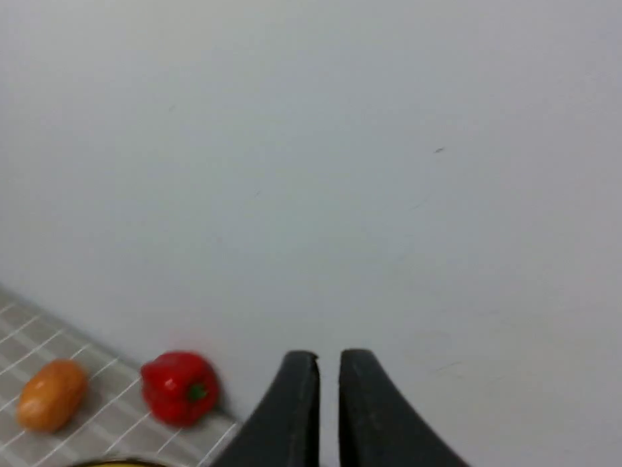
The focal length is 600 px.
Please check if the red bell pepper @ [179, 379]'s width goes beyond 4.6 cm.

Yes

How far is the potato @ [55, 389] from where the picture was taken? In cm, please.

69.1 cm, roughly.

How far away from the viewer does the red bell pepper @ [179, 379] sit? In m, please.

Looks like 0.690 m.

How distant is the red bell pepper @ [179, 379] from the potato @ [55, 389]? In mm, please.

Close to 142 mm.

